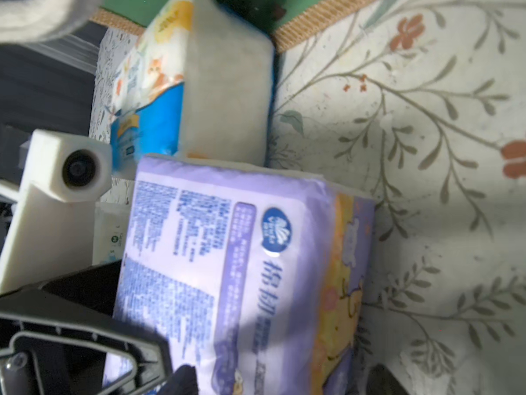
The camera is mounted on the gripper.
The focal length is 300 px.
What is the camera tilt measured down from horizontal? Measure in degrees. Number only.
39
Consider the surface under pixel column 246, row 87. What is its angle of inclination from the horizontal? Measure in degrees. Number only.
87
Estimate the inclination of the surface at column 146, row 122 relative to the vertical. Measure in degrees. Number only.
83
